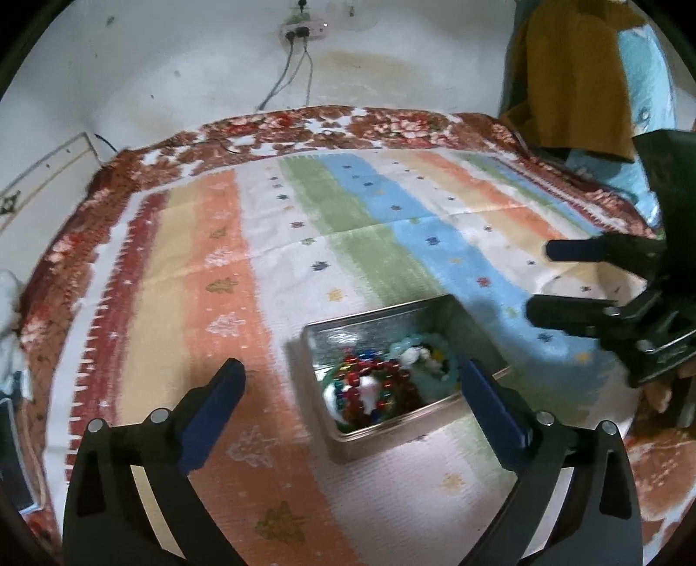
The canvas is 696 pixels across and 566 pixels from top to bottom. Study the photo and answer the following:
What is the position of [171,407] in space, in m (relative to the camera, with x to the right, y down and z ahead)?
(-0.169, 0.111, 0.189)

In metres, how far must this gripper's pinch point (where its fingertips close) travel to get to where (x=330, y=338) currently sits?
0.083

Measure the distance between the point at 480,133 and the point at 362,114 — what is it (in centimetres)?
59.8

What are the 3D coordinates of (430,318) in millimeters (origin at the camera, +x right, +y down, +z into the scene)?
(75, 30, 248)

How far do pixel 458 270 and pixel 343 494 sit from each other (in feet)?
1.033

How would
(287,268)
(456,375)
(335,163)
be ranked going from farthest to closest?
(335,163)
(287,268)
(456,375)

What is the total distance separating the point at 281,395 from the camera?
21.5 centimetres

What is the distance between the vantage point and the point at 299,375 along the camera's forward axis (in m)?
0.233

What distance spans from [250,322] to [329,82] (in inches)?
42.83

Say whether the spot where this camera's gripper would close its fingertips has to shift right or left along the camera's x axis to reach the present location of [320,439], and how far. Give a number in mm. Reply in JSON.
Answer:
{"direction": "left", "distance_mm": 25}

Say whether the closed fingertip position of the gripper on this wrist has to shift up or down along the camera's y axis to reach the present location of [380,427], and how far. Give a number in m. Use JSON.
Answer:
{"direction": "down", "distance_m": 0.047}

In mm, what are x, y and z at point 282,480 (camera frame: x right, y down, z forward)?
(-53, 145, 159)

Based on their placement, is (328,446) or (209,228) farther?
(209,228)

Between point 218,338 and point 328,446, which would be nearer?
point 328,446

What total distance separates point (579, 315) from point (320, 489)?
7.94 inches

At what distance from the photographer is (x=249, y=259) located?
35.6 cm

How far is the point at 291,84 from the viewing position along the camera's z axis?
0.842 metres

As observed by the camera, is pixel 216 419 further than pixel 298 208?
No

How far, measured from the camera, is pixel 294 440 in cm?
18.6

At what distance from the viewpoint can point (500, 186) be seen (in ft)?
2.159

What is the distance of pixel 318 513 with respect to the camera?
0.143 metres

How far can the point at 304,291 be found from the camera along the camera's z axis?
12.54 inches

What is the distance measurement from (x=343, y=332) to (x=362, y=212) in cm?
30.9

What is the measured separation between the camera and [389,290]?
0.328 m

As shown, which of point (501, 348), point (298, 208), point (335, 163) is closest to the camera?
point (501, 348)

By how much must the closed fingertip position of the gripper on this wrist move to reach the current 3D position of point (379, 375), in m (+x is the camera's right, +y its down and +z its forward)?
(0.025, 0.043, 0.096)

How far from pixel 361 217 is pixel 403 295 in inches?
7.52
